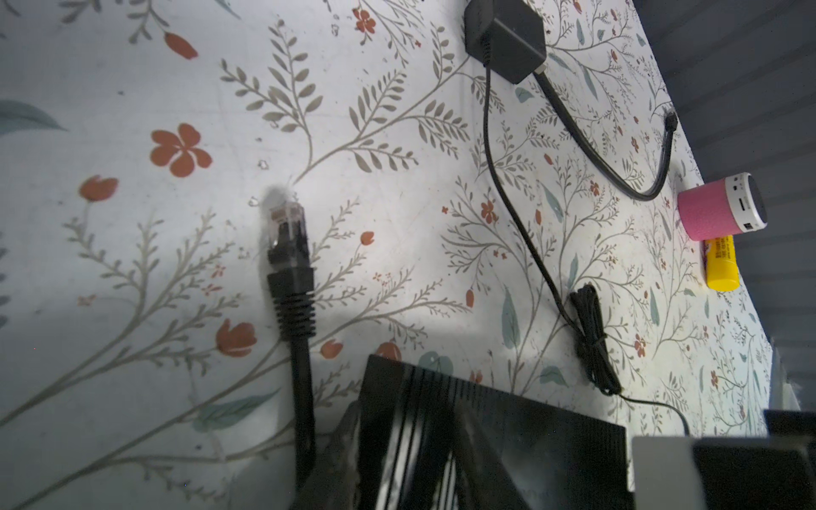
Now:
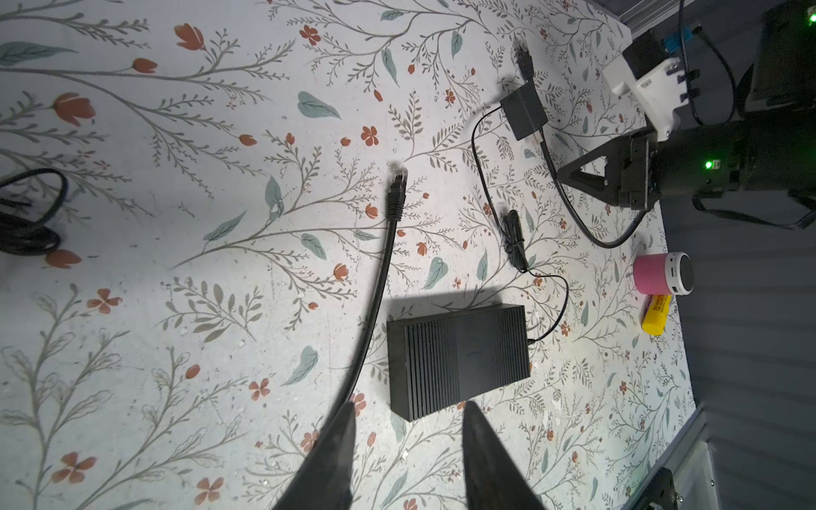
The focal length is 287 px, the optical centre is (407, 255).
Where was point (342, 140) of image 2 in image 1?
[84, 188]
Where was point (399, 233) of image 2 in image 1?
[327, 352]
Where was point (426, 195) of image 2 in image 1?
[368, 238]
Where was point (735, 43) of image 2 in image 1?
out of view
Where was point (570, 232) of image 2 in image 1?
[606, 197]
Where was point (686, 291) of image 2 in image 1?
[764, 224]
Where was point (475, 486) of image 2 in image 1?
on the gripper
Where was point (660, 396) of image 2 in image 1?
[744, 361]
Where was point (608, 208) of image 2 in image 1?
[635, 142]
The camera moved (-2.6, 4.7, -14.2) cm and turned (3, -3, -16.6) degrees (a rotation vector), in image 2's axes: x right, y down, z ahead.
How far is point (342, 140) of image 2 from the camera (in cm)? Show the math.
Same point in image 1: (84, 188)
Lens distortion: small
With the camera's turn undone = (84, 188) rotated by (-3, 3, 16.6) degrees = (149, 126)
Parallax in x = 149 - 342 = -193 px
Pixels from centre = 149 - 407 = -258 px
Depth = (focal length * move right - pixels from centre * move ahead) / parallax = (287 * (-2.6) - (-258) * (-14.2)) / (-193) = (-746.2 - 3663.6) / (-193) = -4409.8 / (-193) = 22.8 cm
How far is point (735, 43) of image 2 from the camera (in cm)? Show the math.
Same point in image 1: out of view, so can't triangulate
Depth ~ 47.7 cm
